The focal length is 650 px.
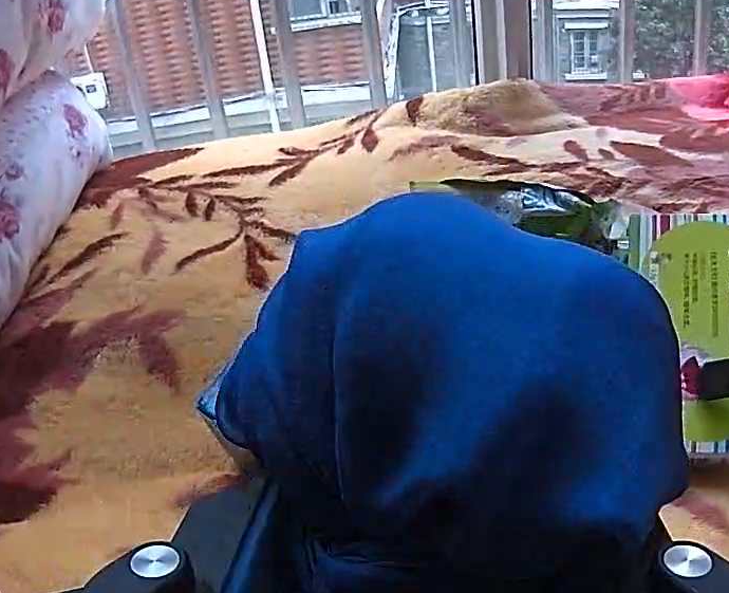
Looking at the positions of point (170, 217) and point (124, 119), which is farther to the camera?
point (124, 119)

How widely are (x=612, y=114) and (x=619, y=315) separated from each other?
63.1cm

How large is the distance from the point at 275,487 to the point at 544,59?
31.04 inches

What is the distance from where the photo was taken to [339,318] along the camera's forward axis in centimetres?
8.0

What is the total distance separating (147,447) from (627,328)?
1.082ft

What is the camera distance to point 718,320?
29.6 centimetres

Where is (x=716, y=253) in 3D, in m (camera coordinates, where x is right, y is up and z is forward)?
(0.189, 0.023, 0.313)

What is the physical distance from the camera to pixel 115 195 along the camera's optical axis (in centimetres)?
58.0

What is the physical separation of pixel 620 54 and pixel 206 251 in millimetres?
589

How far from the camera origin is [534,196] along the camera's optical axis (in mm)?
380

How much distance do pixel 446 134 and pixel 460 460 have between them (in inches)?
22.50

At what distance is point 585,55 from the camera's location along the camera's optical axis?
2.493ft

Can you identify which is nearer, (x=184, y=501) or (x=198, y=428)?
(x=184, y=501)

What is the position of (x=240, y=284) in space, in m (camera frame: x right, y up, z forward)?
(-0.086, 0.008, 0.443)

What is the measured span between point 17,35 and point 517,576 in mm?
544

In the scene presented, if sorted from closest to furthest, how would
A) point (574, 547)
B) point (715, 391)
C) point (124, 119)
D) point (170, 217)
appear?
point (574, 547) → point (715, 391) → point (170, 217) → point (124, 119)

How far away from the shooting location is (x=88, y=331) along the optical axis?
42.6 centimetres

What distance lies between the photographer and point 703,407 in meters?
0.28

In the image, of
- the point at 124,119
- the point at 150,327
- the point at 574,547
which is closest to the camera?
the point at 574,547

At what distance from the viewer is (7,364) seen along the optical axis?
41.8 cm

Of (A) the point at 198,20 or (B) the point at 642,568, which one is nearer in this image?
(B) the point at 642,568

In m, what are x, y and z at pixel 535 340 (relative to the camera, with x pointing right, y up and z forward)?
(0.020, -0.005, 0.073)

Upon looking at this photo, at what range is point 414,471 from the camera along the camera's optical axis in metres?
0.07
